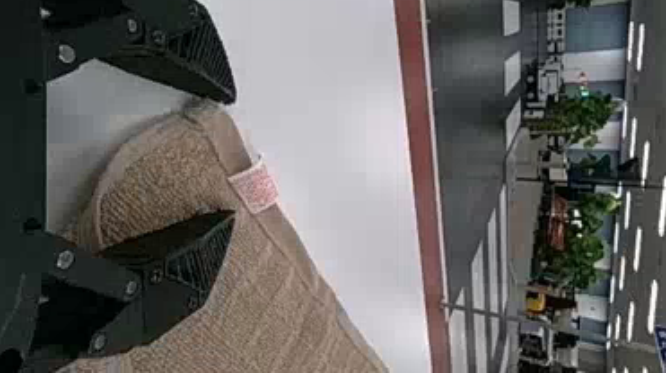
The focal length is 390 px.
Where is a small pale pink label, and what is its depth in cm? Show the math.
Pixel: (254, 183)
Endpoints: (242, 197), (272, 178)
Apparent size = √((272 − 242)² + (197 − 178)²) = 36 px
True size ≈ 1.9 cm
Depth = focal length × true size / apparent size = 390 × 1.9 / 36 = 20.6 cm
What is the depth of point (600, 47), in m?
12.105
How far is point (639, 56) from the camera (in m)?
9.894
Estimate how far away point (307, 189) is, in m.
0.263
